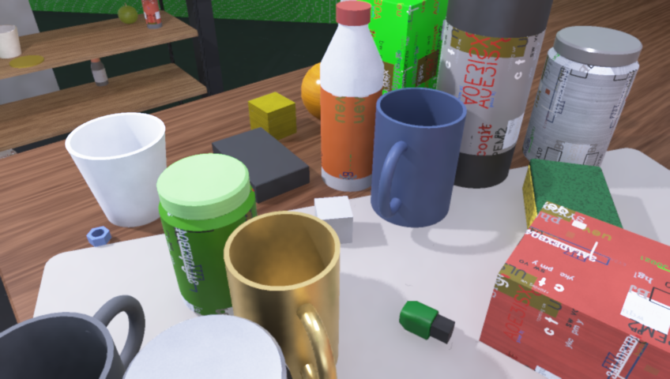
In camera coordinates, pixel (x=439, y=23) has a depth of 52.5 cm.
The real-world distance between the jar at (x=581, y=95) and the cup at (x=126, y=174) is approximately 41.6 cm.
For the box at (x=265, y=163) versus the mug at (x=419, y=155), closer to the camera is the mug.
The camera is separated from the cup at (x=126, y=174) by 41.1 cm.
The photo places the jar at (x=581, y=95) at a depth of 46.1 cm.
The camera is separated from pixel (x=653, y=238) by 44.1 cm.
